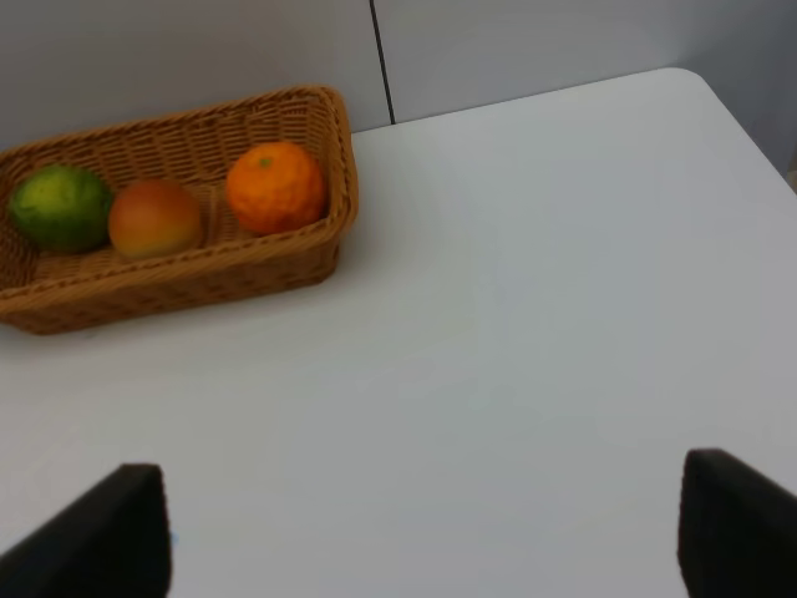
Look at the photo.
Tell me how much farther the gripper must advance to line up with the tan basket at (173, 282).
~36.9 cm
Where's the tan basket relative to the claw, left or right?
Left
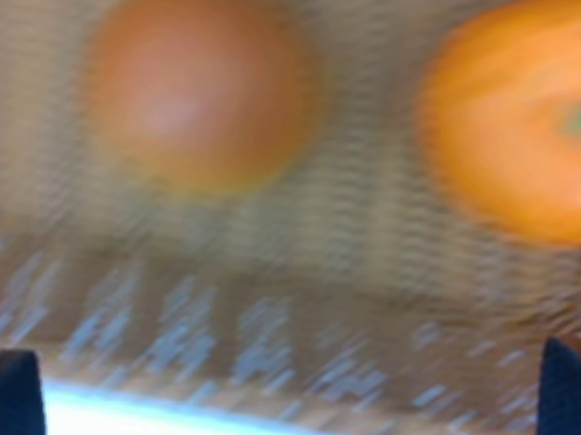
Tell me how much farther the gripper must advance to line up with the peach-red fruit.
~9.8 cm
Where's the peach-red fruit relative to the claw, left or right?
Left
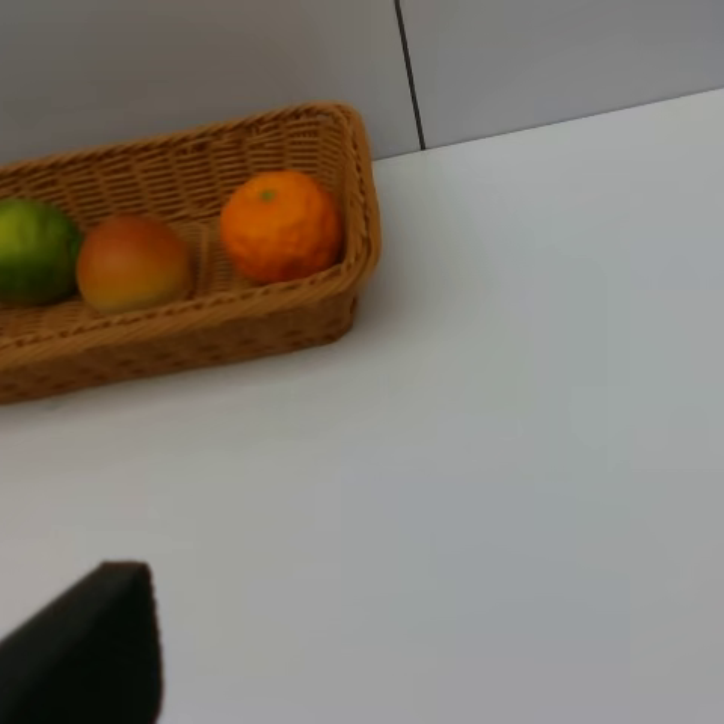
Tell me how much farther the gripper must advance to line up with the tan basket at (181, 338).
~37.2 cm
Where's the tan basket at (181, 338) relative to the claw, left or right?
Left
